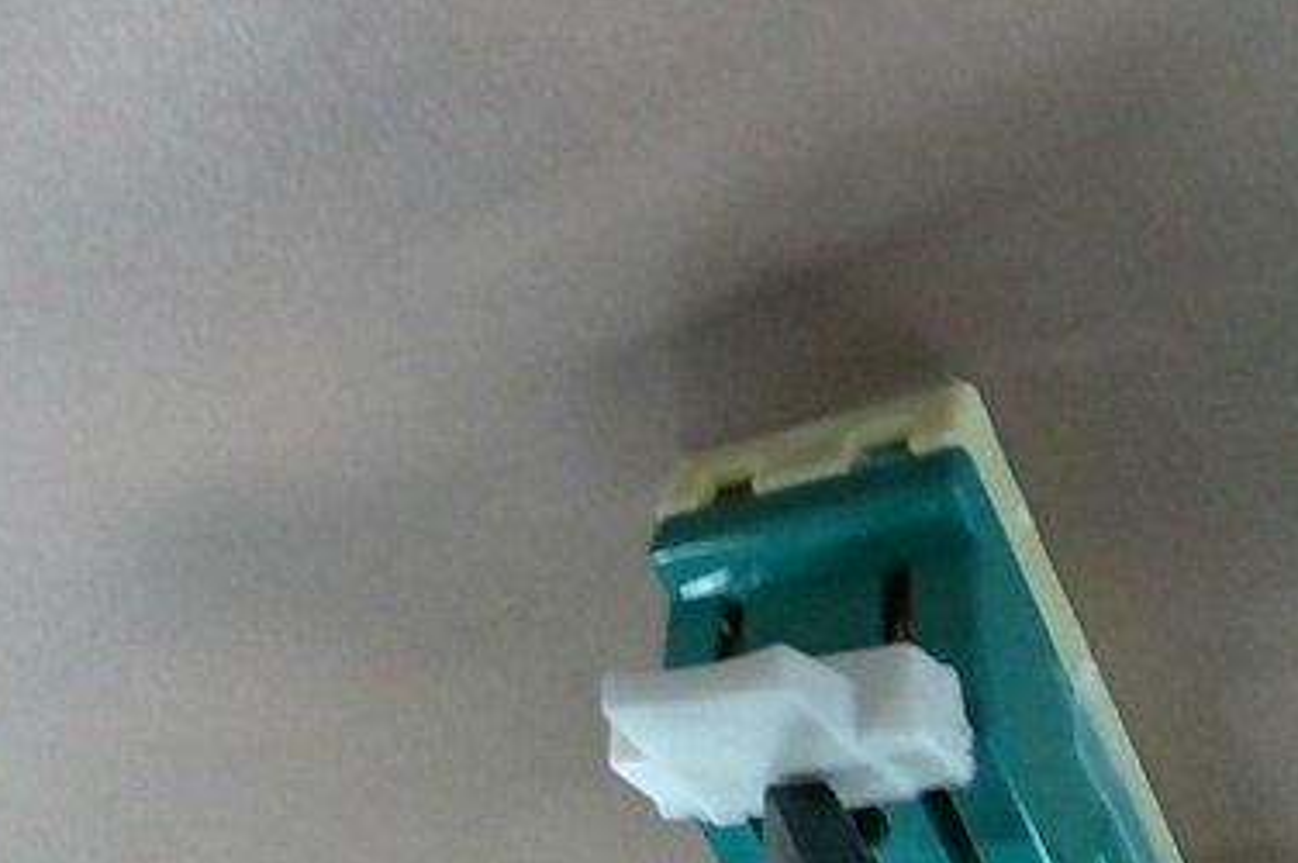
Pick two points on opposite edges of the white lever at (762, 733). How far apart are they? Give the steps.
True size ≈ 4.1 cm
Opposite edges: (607, 754), (963, 706)
Size in pixels = √((963 - 607)² + (754 - 706)²) = 359 px
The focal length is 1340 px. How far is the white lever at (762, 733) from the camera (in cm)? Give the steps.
Depth = focal length · true size / size in pixels = 1340 · 4.1 / 359 = 15.3 cm
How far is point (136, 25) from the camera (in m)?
0.202
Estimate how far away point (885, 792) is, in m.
0.148
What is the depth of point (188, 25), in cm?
19.8
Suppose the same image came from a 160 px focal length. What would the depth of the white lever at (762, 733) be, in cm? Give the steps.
Depth = focal length · true size / size in pixels = 160 · 4.1 / 359 = 1.8 cm
